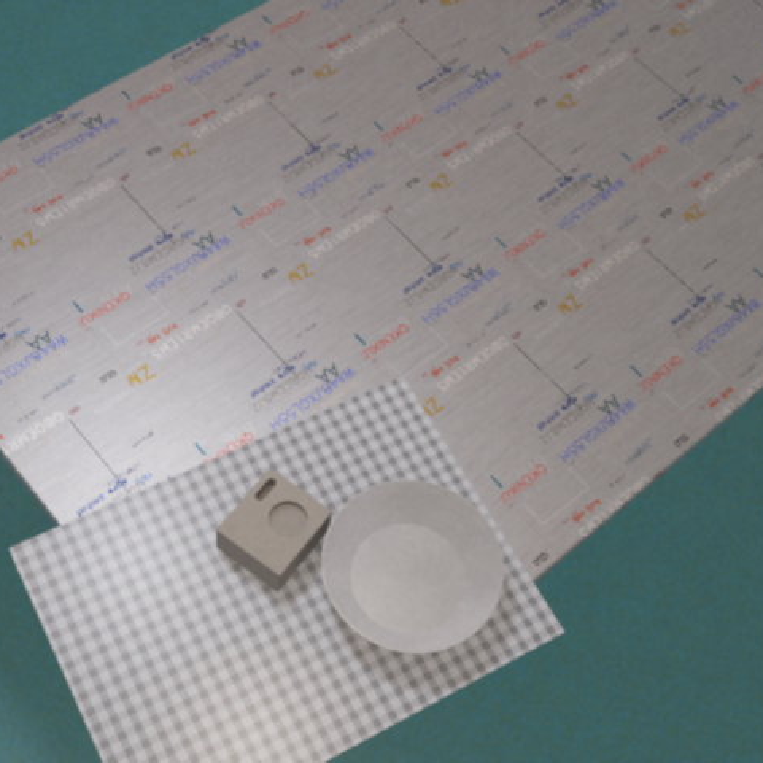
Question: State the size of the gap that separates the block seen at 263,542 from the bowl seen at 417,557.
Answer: 0.5 cm

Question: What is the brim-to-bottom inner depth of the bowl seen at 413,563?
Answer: 3.7 cm

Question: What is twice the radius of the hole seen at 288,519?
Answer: 3.8 cm

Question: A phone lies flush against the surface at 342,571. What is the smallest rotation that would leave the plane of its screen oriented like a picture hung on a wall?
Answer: 41°

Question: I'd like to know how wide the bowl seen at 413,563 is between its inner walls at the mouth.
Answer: 17.1 cm

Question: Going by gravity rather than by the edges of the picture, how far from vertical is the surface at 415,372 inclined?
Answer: 90°

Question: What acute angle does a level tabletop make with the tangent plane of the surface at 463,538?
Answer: 50°

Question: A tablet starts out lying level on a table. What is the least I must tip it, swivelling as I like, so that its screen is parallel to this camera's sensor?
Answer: 30°

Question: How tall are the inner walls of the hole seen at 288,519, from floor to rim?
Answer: 0.9 cm

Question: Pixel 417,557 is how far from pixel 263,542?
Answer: 15.6 cm

